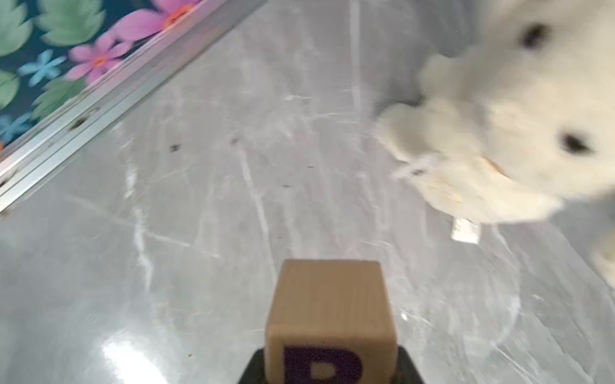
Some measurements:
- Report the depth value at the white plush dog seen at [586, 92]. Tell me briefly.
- 0.141 m.
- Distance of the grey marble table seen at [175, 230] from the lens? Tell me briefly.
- 0.318 m from the camera.
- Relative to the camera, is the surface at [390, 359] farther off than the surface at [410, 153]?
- no
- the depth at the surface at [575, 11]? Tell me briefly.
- Looks like 0.138 m.
